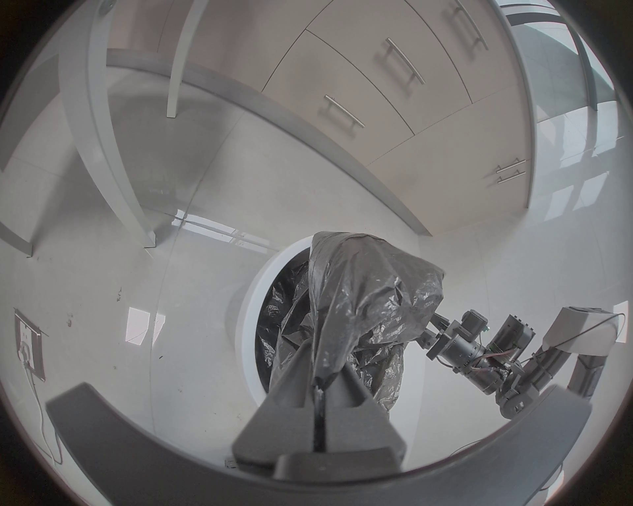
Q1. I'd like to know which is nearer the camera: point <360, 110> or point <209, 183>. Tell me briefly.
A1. Between point <209, 183> and point <360, 110>, the nearer to the camera turns out to be point <209, 183>.

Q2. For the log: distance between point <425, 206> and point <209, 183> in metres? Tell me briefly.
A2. The segment joining point <425, 206> and point <209, 183> has a length of 0.934 metres.

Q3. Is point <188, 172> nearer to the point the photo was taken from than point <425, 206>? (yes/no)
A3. Yes.

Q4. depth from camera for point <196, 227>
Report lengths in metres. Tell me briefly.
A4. In camera coordinates, point <196, 227> has a depth of 0.315 metres.

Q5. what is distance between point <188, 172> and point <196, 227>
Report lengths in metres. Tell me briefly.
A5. Between point <188, 172> and point <196, 227>, the distance is 0.144 metres.

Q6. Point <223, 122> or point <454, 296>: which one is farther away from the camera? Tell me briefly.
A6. Between point <223, 122> and point <454, 296>, the more distant from the lens is point <454, 296>.

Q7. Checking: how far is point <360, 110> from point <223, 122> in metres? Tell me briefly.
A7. The distance separating point <360, 110> and point <223, 122> is roughly 0.416 metres.

